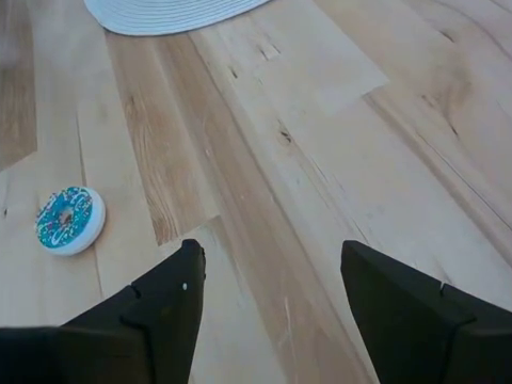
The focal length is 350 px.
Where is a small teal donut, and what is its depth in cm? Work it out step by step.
Position in the image: (63, 218)
Edges: (43, 244), (85, 189)
Size in pixels = sqrt((85 - 43)^2 + (244 - 189)^2) = 69 px
Real size: about 4.5 cm
Depth = focal length * real size / size in pixels = 350 * 4.5 / 69 = 22.8 cm
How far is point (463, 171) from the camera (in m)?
0.174
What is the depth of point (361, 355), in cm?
15.3
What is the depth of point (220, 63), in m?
0.272
